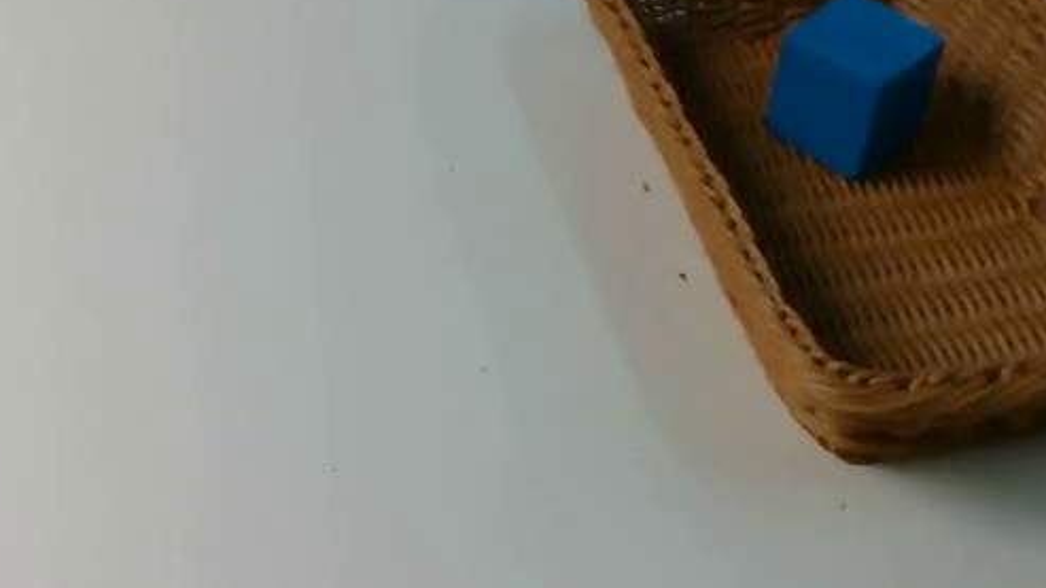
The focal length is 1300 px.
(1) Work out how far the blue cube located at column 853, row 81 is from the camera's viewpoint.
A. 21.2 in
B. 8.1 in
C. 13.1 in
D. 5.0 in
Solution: A
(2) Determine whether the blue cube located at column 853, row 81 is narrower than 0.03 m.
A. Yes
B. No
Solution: B
